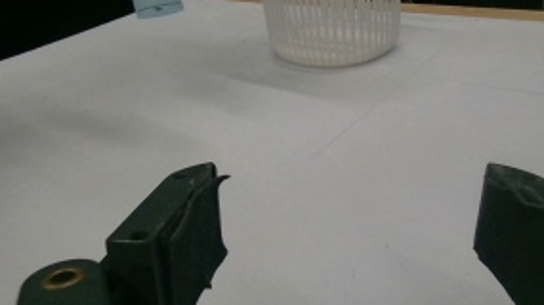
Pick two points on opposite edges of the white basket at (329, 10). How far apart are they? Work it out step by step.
Physical size ≈ 11.9 cm
Opposite edges: (264, 10), (399, 10)
Apparent size = 399 - 264 = 135 px
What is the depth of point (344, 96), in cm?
31.9
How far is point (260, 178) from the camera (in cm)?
24.7
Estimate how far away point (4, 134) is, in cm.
34.6
